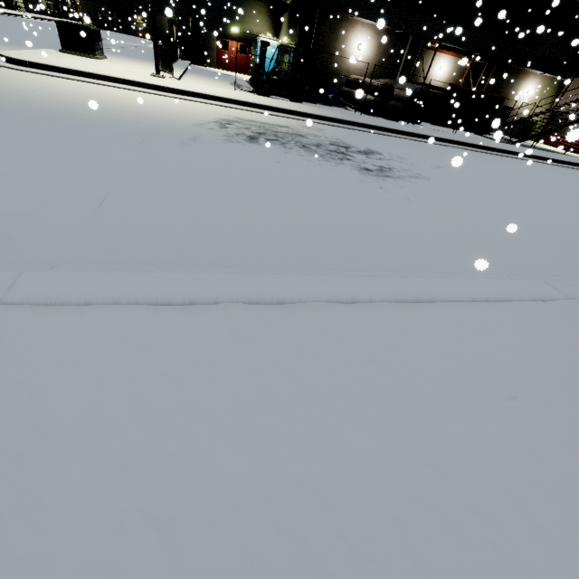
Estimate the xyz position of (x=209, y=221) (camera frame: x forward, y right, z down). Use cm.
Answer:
(364, -101, -86)

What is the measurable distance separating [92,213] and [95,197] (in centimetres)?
42

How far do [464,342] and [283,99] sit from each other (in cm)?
1750

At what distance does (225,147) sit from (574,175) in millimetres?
16993

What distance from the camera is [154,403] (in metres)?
1.46

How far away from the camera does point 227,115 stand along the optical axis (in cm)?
960

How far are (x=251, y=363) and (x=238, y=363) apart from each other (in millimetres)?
81

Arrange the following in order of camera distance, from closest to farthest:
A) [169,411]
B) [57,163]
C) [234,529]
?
[234,529]
[169,411]
[57,163]

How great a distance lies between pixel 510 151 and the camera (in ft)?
49.4

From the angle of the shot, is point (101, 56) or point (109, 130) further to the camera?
point (101, 56)

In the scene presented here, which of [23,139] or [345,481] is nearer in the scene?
[345,481]

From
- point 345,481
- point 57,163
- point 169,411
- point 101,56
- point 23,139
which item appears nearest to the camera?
point 345,481

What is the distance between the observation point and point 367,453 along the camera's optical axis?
4.81ft

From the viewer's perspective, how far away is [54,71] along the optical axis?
9539 millimetres

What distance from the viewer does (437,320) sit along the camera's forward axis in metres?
2.43

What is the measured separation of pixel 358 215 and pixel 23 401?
4422 millimetres

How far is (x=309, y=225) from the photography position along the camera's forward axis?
4.07 metres

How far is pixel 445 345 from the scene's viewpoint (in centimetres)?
221

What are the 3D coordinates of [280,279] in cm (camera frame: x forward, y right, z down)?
(244, -7, -9)

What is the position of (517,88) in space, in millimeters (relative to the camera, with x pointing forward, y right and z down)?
(24328, 19120, -16916)

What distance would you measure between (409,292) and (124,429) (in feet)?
7.63

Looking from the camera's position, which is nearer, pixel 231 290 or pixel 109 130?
pixel 231 290

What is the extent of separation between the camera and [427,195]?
639cm
